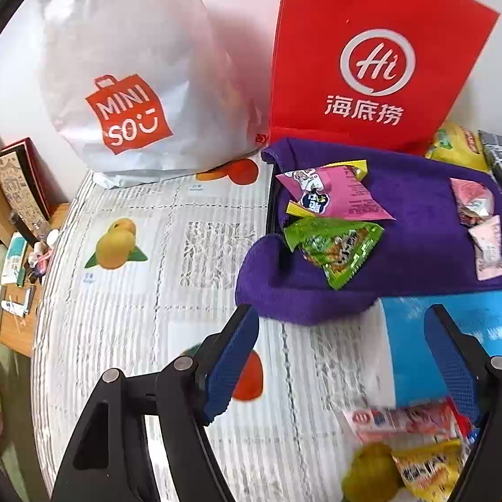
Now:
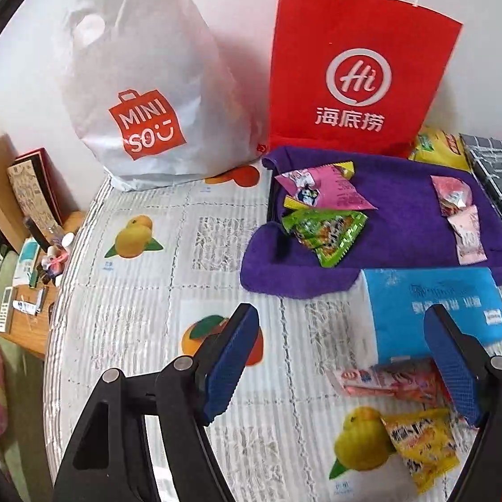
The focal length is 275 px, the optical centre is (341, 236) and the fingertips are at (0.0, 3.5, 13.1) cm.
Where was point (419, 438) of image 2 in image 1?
[432, 478]
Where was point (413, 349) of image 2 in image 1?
[433, 390]
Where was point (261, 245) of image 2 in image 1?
[261, 262]
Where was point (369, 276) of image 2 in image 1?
[388, 307]
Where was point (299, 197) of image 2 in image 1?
[304, 202]
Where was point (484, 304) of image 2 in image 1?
out of view
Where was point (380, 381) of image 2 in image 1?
[394, 422]
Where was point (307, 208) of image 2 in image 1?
[314, 217]
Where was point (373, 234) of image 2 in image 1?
[388, 246]
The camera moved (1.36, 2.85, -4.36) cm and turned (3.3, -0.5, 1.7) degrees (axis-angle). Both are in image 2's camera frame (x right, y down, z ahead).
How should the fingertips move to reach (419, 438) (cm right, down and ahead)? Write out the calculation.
Match in image 1: (432, 478)
Lens distortion: too large to triangulate
Estimated depth ≈ 17.5 cm
Right of the camera ≈ 6.5 cm
Down from the camera ≈ 16.7 cm
From the fingertips = (right, down, depth) − fingertips = (6.5, 16.7, 17.5) − (0.0, 3.5, 13.1) = (6.5, 13.2, 4.4) cm
Would closing now pinch that exact spot? no
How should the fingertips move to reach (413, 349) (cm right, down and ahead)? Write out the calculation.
Match in image 1: (433, 390)
Lens distortion: too large to triangulate
Estimated depth ≈ 20.7 cm
Right of the camera ≈ 5.9 cm
Down from the camera ≈ 9.3 cm
From the fingertips = (right, down, depth) − fingertips = (5.9, 9.3, 20.7) − (0.0, 3.5, 13.1) = (5.9, 5.8, 7.6) cm
Would closing now pinch that exact spot? no
